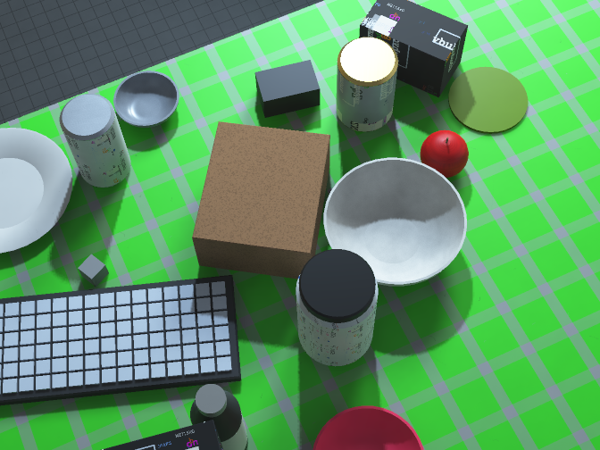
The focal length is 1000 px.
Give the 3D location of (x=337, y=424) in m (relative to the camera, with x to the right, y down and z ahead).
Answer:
(0.042, 0.220, 1.107)

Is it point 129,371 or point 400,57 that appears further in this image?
point 400,57

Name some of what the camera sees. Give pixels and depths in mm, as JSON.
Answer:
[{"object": "can", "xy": [95, 139], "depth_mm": 1169}, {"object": "bottle", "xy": [221, 414], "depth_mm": 986}, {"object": "block", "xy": [287, 88], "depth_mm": 1289}, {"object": "keyboard", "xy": [53, 346], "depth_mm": 1157}]

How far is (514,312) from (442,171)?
0.192 metres

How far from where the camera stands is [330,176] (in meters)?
1.273

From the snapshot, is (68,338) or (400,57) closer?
(68,338)

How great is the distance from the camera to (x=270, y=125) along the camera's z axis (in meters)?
1.310

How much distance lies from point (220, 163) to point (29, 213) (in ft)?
0.852

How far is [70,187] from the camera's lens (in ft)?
4.120

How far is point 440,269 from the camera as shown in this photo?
1.150 meters

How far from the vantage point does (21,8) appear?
2340 millimetres

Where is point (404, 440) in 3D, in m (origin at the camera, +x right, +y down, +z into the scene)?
(0.114, 0.237, 1.103)

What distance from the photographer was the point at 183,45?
2281mm

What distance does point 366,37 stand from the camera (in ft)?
4.066

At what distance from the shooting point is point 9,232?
4.053 feet

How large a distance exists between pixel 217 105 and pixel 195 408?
0.473 meters

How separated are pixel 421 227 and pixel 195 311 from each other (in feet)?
0.967
